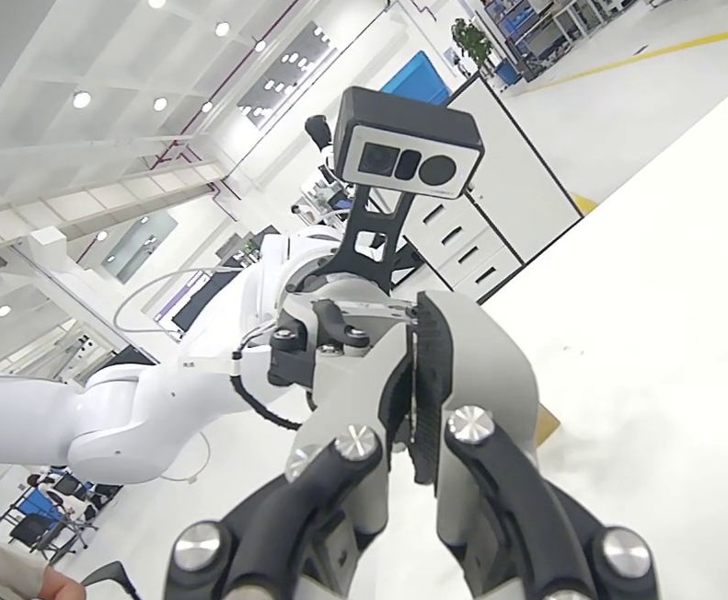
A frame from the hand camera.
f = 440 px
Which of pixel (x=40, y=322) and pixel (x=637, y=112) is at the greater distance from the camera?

Probably pixel (x=40, y=322).

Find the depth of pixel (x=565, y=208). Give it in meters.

2.00 meters, roughly.

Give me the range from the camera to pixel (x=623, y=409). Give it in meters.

That's 0.29 meters.

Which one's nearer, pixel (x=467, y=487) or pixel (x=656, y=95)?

Pretty sure it's pixel (x=467, y=487).

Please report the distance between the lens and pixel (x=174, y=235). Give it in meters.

Depth: 5.62 meters.

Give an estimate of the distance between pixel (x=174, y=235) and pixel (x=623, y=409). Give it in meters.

roughly 5.98 meters

